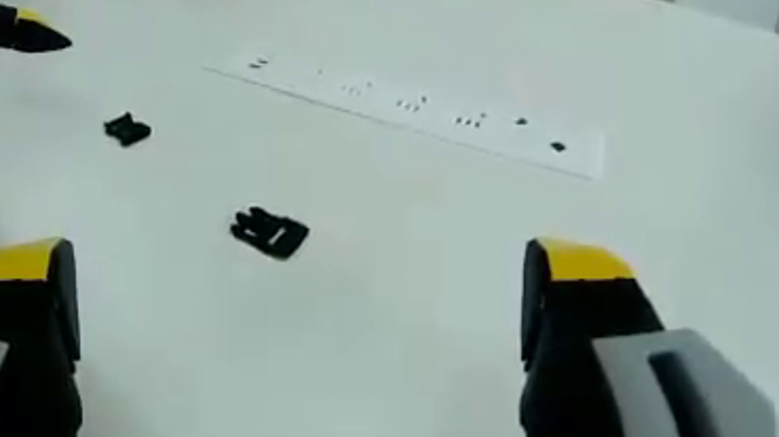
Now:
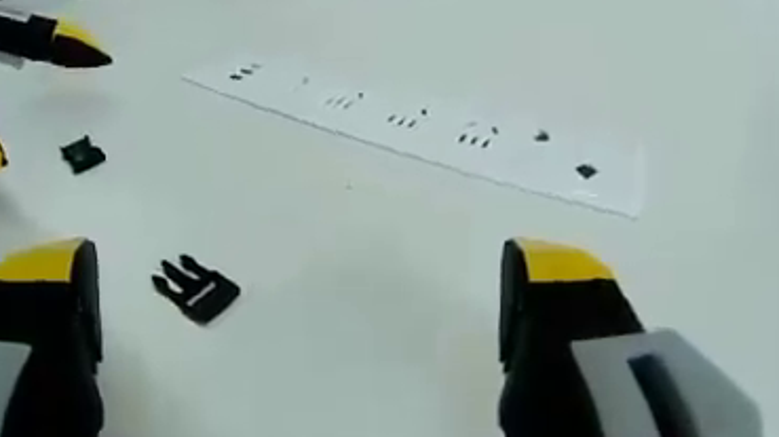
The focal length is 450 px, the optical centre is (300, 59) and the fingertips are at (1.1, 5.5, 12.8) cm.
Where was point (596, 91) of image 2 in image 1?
[563, 89]
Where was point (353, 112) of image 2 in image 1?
[365, 98]
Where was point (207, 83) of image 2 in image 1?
[228, 71]
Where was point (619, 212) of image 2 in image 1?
[583, 175]
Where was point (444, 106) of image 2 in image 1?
[442, 95]
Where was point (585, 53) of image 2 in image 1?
[553, 60]
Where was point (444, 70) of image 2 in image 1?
[435, 67]
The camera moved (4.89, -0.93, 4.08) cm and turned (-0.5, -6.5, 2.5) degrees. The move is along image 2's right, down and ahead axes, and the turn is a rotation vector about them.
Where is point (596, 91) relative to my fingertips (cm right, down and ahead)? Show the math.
Same point in image 1: (563, 89)
Lens distortion: too large to triangulate
Depth ~ 23.9 cm
Right of the camera ~ 18.8 cm
Down from the camera ~ 2.1 cm
From the fingertips = (right, down, depth) - fingertips = (18.8, 2.1, 23.9) - (1.1, 5.5, 12.8) = (17.7, -3.4, 11.1) cm
Would the fingertips close on that exact spot? no
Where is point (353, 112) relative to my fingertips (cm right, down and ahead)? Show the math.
Same point in image 1: (365, 98)
Lens distortion: small
Without the rotation = (365, 98) rotated by (0.5, 6.5, -2.5) degrees = (420, 91)
Parallax in x = 420 - 353 = 67 px
Pixels from centre = 420 - 300 = 120 px
Depth = (focal length * move right - pixels from centre * move ahead) / parallax = (450 * 4.89 - 120 * 4.08) / 67 = (2200.5 - 489.6) / 67 = 1710.9 / 67 = 25.5 cm
Right of the camera = (x - centre x) * depth / focal length = (353 - 300) * 25.5 / 450 = 3.0 cm
Down from the camera = (y - centre y) * depth / focal length = (112 - 59) * 25.5 / 450 = 3.0 cm
From the fingertips = (right, down, depth) - fingertips = (3.0, 3.0, 25.5) - (1.1, 5.5, 12.8) = (1.9, -2.5, 12.7) cm
Would the fingertips close on that exact spot? no
